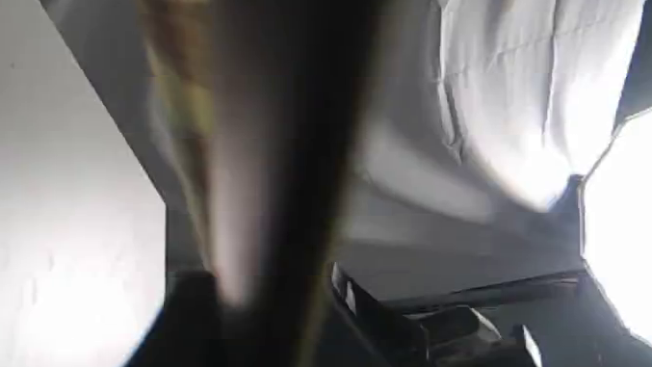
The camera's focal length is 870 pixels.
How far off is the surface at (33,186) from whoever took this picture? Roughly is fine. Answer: Close to 54 centimeters.
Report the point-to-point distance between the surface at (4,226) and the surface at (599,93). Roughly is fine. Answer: Estimated: 217 centimeters.
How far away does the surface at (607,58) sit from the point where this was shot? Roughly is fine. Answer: 225 centimeters or so.
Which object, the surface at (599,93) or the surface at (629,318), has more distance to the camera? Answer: The surface at (629,318) is more distant.
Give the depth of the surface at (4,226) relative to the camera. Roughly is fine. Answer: Maybe 49 centimeters.
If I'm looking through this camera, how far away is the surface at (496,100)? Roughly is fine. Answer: Somewhere near 226 centimeters.
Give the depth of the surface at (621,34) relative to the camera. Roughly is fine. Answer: Looks like 215 centimeters.
